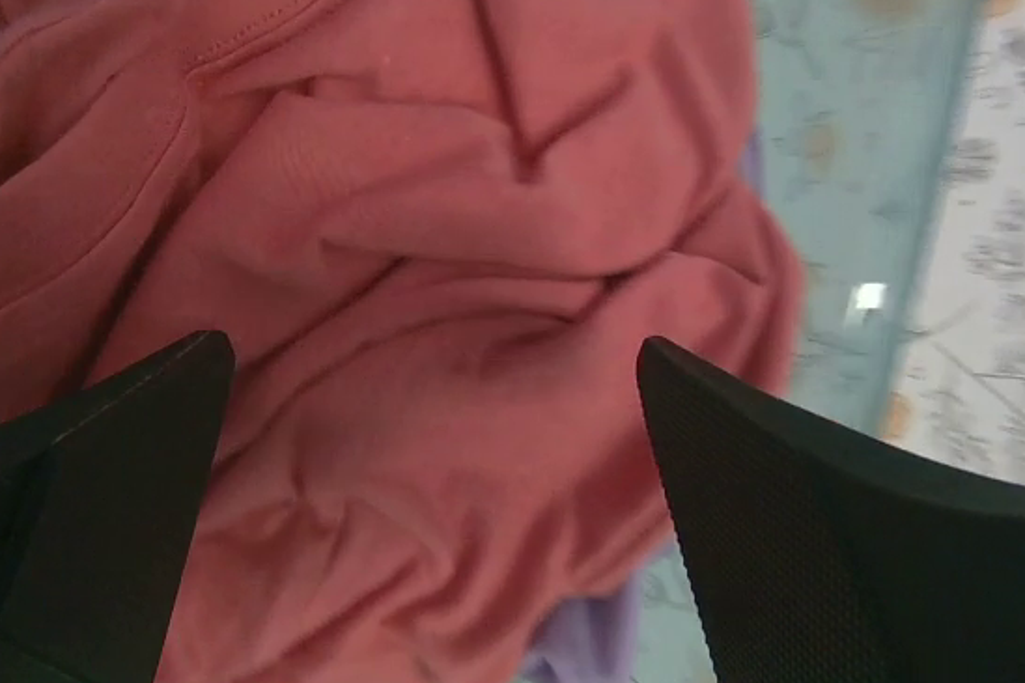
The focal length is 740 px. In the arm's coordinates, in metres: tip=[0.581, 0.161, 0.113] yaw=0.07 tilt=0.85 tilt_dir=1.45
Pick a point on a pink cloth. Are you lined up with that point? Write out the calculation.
Pink cloth: at (402, 129)
Going straight down, the gripper lands at: (406, 331)
Offset right in the picture: about -0.003 m
Offset up in the picture: about 0.046 m
Picture right, in the arm's axes = (cos(yaw), sin(yaw)) = (cos(0.07), sin(0.07)) = (0.998, 0.070)
Picture up, in the arm's axes = (-sin(yaw), cos(yaw)) = (-0.070, 0.998)
Move = offset right * picture right + offset up * picture up = -0.003 * (0.998, 0.070) + 0.046 * (-0.070, 0.998) = (-0.006, 0.046) m
Goal = tip + move = (0.581, 0.161) + (-0.006, 0.046) = (0.575, 0.207) m
Distance to move = sqrt((-0.006)^2 + 0.046^2) = 0.046 m
Lined up (within 0.02 m)? 0.046 >= 0.02, so no
